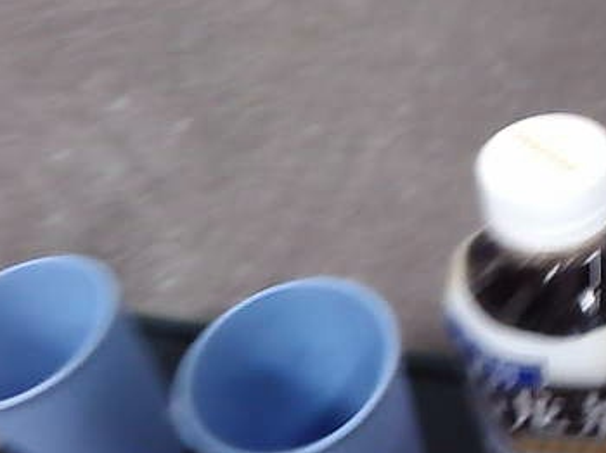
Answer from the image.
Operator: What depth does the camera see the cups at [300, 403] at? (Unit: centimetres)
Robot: 34.0 centimetres
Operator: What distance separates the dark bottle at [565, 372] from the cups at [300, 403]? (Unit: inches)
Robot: 7.0 inches
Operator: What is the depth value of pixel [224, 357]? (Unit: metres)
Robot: 0.308 metres
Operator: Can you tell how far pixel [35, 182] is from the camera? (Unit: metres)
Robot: 0.624 metres
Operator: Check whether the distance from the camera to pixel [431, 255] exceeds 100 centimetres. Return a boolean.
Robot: False
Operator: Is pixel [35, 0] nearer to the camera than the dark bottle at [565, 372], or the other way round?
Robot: The dark bottle at [565, 372]
